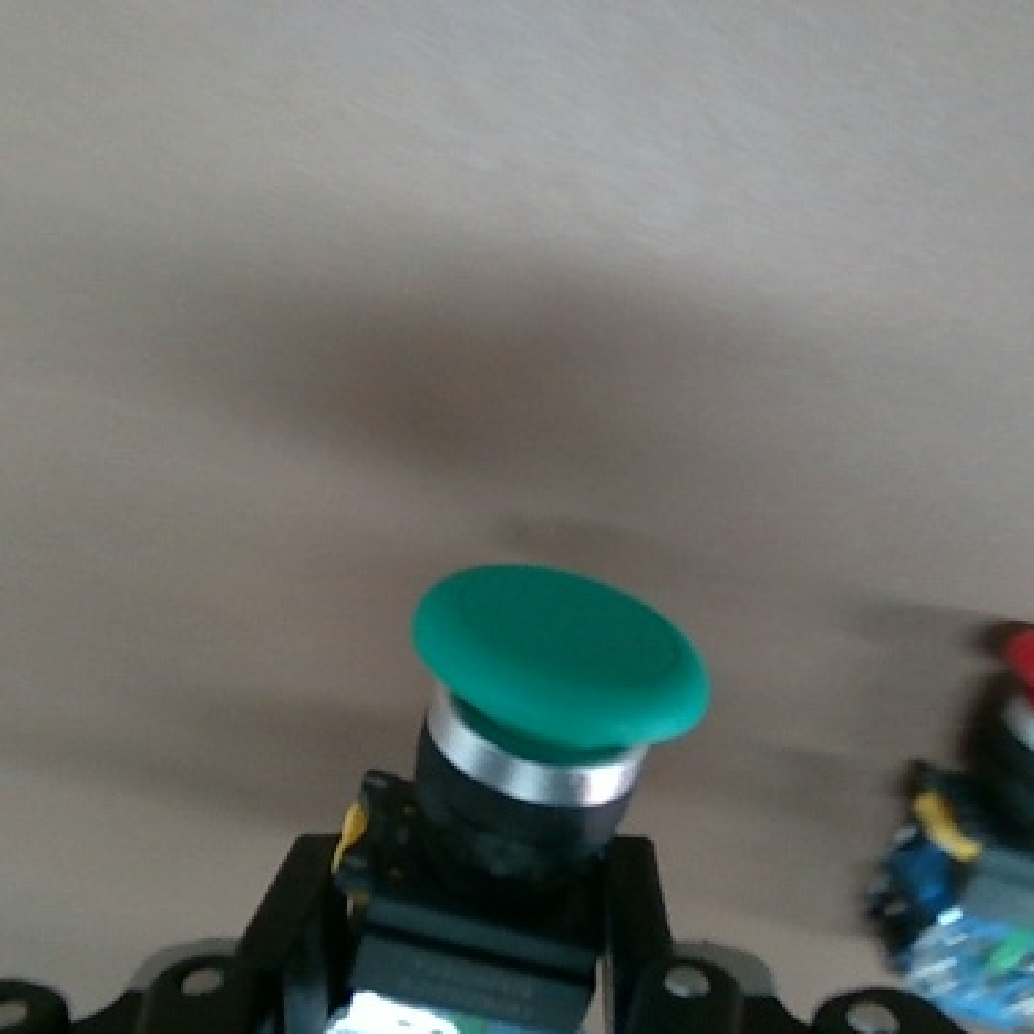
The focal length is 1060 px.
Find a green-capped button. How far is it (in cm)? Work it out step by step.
Location: (581, 674)
Opposite edges: (413, 639), (706, 692)
Size in pixels = √((706 - 413)² + (692 - 639)²) = 298 px
Real size ≈ 3.8 cm
Distance = focal length · real size / size in pixels = 1060 · 3.8 / 298 = 13.5 cm
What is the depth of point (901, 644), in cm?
22.6
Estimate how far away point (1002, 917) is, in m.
0.210
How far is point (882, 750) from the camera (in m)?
0.232
